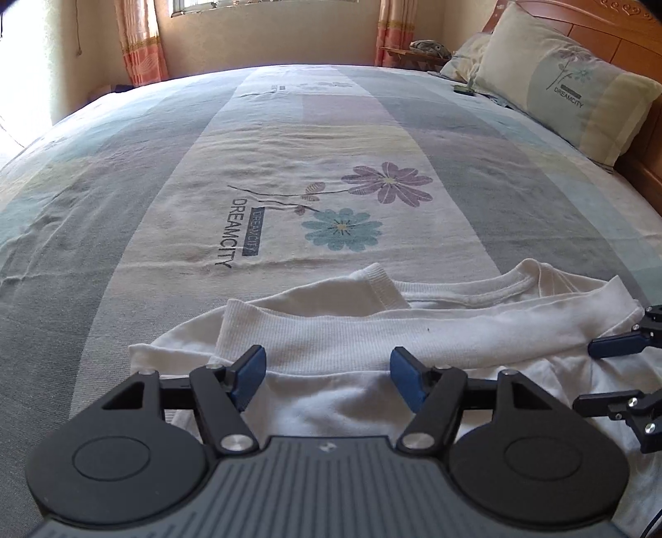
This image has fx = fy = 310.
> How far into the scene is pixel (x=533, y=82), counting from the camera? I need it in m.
0.623
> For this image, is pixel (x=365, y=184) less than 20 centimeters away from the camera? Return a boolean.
false
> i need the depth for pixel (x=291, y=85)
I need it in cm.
70.3
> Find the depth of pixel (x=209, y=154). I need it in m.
0.380
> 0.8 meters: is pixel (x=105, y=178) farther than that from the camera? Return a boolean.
false
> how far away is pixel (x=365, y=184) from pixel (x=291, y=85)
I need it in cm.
56.7
